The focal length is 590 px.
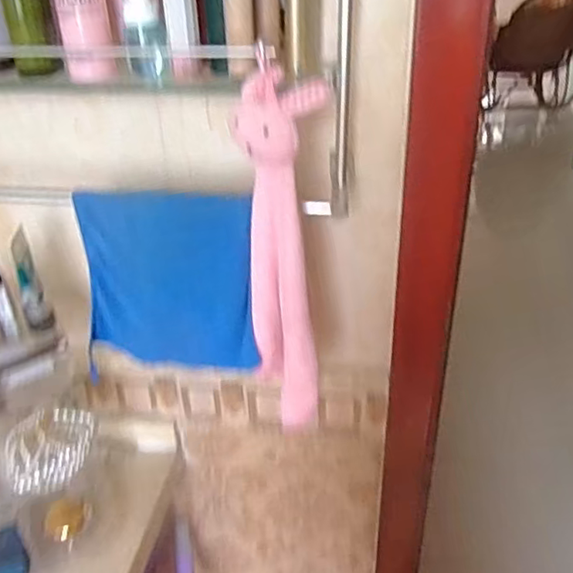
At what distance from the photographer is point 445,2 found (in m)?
0.550

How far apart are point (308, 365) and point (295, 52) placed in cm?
30.0

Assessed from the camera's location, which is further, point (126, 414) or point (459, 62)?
point (126, 414)

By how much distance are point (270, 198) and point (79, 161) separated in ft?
0.929

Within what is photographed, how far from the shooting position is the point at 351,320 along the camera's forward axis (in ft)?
2.558

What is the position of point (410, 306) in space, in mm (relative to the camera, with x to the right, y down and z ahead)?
(148, 23, 707)

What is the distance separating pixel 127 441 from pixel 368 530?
16.60 inches

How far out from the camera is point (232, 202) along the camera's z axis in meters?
0.582

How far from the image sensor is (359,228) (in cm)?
68.9

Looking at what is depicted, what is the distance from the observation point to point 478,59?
0.570 m

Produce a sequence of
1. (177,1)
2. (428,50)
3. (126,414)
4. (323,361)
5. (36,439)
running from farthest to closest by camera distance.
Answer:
(126,414) → (323,361) → (36,439) → (428,50) → (177,1)

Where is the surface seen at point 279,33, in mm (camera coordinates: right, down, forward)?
(-6, -234, 548)

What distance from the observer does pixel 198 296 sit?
0.655 m

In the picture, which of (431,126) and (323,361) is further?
(323,361)

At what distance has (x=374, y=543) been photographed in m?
0.996

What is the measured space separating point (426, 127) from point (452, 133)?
0.027 meters

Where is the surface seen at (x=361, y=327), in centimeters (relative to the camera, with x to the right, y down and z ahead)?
(9.9, 5.5, 78.3)

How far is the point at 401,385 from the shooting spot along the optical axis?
0.762 metres

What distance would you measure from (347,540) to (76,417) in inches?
20.69

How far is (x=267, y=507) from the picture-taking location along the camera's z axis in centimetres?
98.7

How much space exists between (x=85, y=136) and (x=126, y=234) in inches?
5.74

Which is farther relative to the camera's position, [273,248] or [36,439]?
[36,439]

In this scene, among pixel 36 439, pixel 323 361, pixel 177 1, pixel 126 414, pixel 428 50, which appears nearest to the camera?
pixel 177 1
